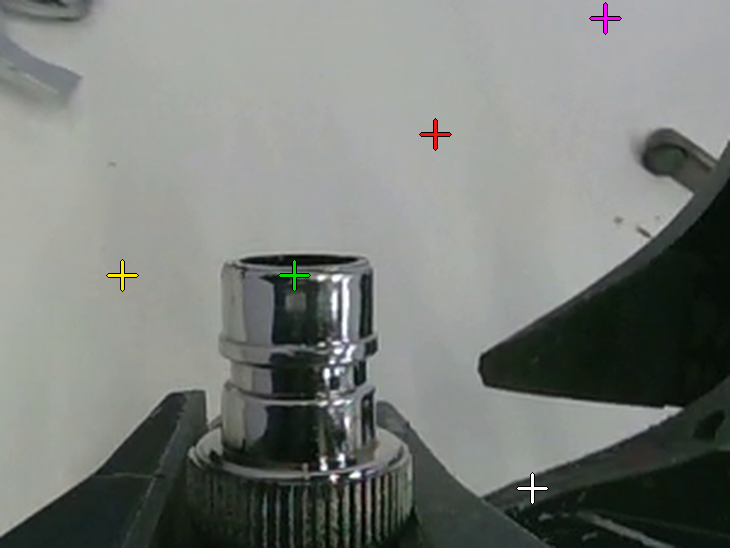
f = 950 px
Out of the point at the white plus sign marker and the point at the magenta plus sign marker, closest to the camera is the point at the white plus sign marker.
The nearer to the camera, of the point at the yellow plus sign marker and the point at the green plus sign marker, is the point at the green plus sign marker.
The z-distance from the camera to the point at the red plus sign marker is 519 mm.
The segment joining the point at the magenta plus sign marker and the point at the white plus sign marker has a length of 521 mm.
